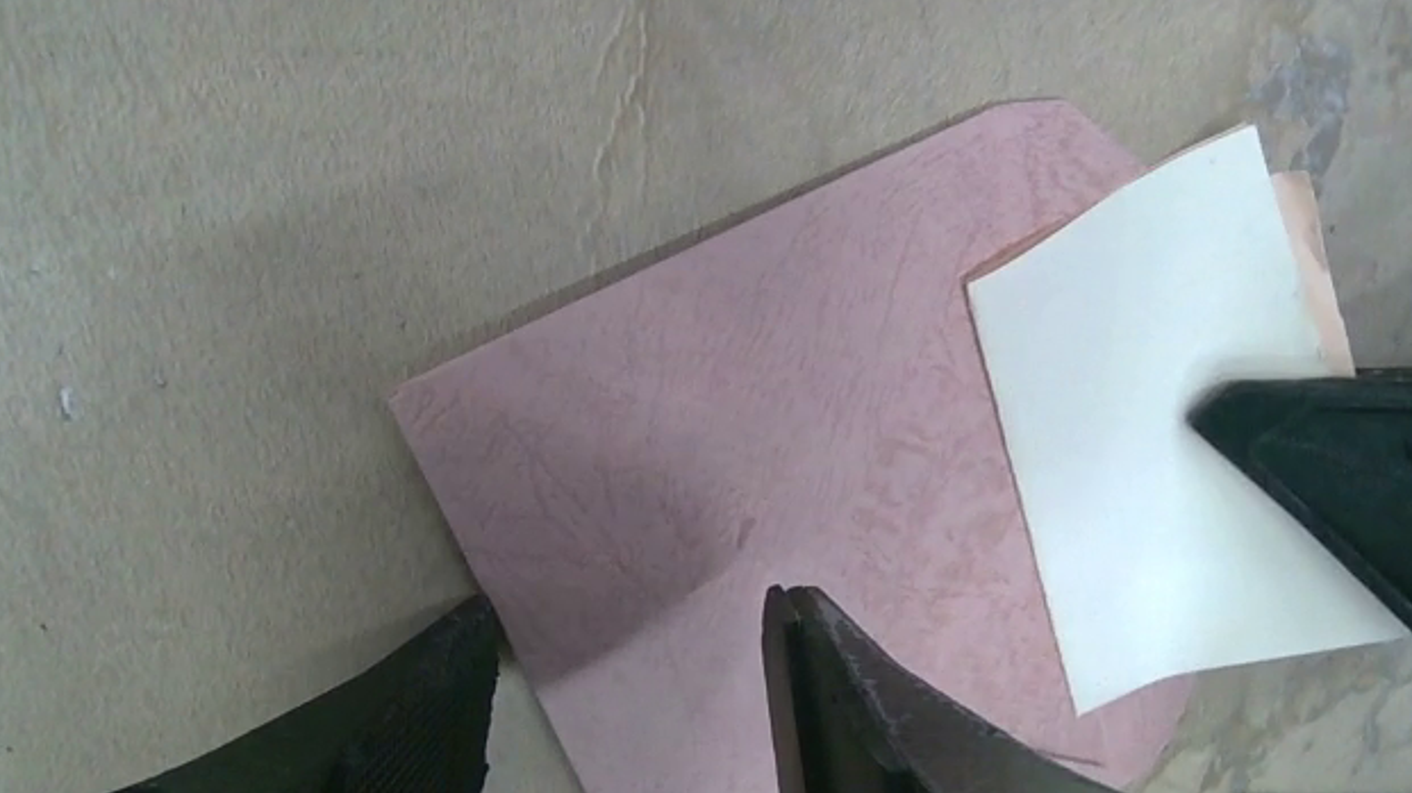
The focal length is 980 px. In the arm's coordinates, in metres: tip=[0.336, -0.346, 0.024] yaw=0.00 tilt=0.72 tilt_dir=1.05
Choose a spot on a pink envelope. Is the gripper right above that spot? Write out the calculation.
Pink envelope: pixel (719, 439)
Going straight down, the gripper lands at: (616, 575)
Gap right in the picture ~ 0.018 m
Gap up in the picture ~ 0.021 m
Picture right, in the arm's axes = (cos(yaw), sin(yaw)) = (cos(0.00), sin(0.00)) = (1.000, 0.000)
Picture up, in the arm's axes = (-sin(yaw), cos(yaw)) = (0.000, 1.000)
Move = gap right * picture right + gap up * picture up = 0.018 * (1.000, 0.000) + 0.021 * (0.000, 1.000) = (0.018, 0.021) m
Target = tip + move = (0.336, -0.346) + (0.018, 0.021) = (0.354, -0.325) m
Distance to move = sqrt(0.018**2 + 0.021**2) = 0.028 m
Lined up (within 0.02 m)? 0.028 >= 0.02, so no
